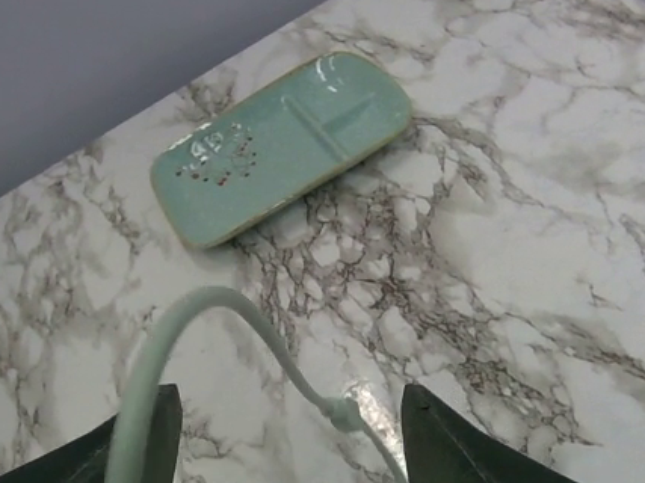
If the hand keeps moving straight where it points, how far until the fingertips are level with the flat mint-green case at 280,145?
Roughly 36.9 cm
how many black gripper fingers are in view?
two
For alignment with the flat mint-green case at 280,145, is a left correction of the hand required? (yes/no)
Yes
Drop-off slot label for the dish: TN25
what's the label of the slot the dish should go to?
The dish should go to slot TN25.
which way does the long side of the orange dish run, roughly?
Dish is mint green, not orange; runs lower left to upper right
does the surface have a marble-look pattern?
Yes, it's whitish with grey-brown marble veining.
